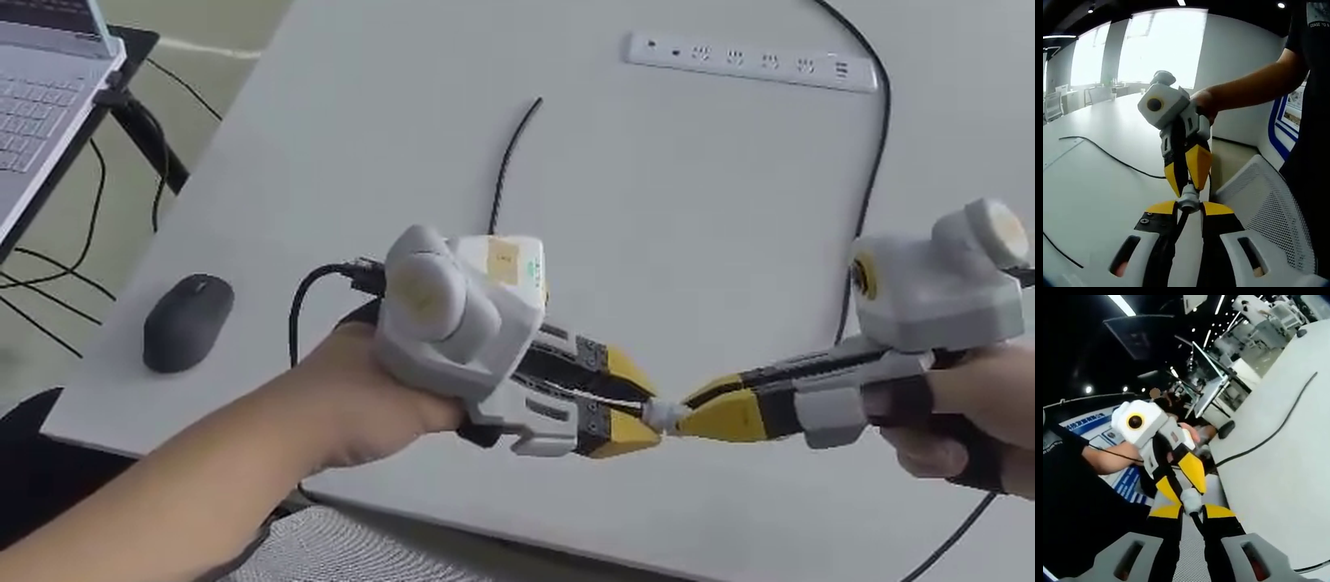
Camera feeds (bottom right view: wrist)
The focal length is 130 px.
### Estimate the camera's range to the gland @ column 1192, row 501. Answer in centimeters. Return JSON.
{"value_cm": 10.9}

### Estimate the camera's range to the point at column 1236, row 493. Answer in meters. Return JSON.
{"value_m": 0.281}

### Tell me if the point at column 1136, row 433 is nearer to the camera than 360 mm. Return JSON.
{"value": true}

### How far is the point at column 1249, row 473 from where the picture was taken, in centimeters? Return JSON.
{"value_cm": 28.6}

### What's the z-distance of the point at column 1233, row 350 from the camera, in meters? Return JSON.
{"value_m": 3.913}

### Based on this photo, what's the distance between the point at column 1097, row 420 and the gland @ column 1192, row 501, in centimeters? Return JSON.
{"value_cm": 232.9}

